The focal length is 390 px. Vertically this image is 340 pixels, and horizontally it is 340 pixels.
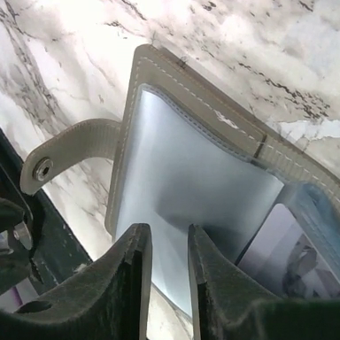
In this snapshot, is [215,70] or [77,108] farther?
[77,108]

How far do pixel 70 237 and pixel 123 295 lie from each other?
7.09 inches

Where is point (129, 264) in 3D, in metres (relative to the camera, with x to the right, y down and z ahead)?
(-0.011, 0.025, 0.101)

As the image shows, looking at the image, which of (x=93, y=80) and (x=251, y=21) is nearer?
(x=251, y=21)

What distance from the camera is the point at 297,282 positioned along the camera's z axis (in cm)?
12.0

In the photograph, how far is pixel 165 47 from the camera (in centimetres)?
13.7

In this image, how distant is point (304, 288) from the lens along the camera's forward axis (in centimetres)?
11.8

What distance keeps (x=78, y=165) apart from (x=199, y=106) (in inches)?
4.21

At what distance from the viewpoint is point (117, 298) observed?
8.1 cm

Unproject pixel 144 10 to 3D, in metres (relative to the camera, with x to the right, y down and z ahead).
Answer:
(-0.009, -0.057, 0.140)

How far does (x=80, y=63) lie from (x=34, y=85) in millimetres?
57

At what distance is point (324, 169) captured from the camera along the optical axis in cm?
10.4

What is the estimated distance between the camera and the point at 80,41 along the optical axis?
0.176 metres

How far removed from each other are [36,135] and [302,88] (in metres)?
0.187

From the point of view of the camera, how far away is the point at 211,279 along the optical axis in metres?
0.088

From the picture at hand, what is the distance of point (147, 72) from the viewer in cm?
14.6

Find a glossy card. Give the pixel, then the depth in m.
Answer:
(288, 252), 0.117 m

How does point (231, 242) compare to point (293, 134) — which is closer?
point (293, 134)
